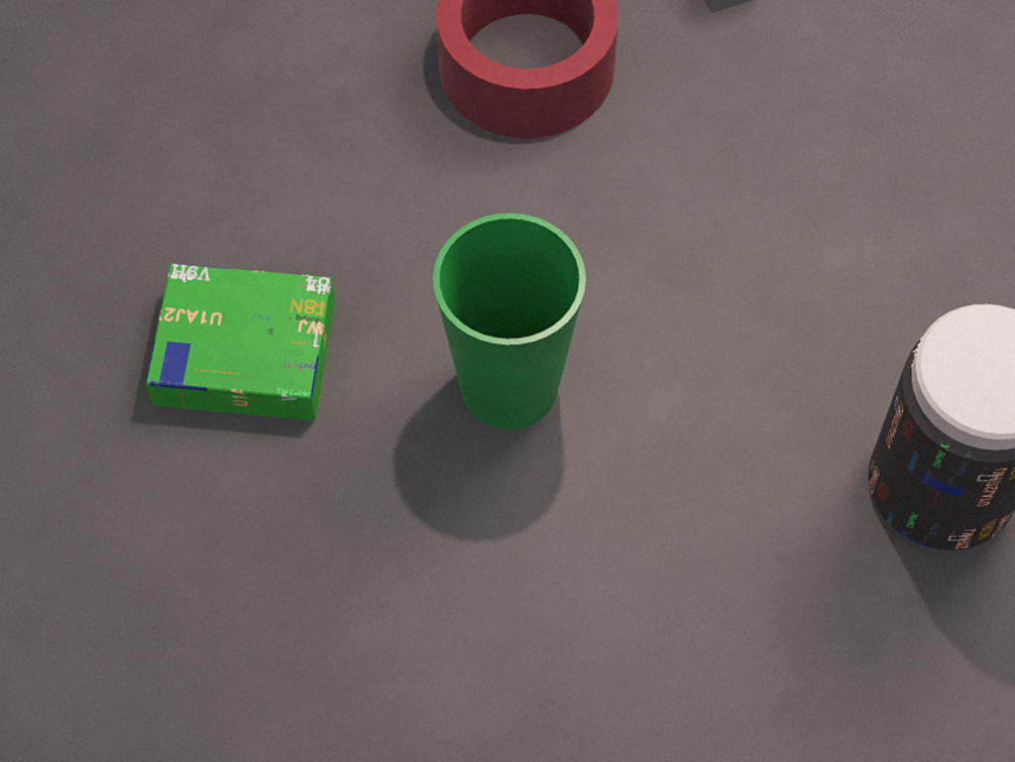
- depth of the cup located at (509, 301): 105.2 centimetres
- measured distance the box located at (241, 341) to pixel (0, 757): 24.4 centimetres
- the box located at (241, 341) depth estimate: 106.0 centimetres
- farthest of pixel (979, 439) and pixel (677, 118): Pixel (677, 118)
- pixel (952, 265) camera distance: 111.3 centimetres
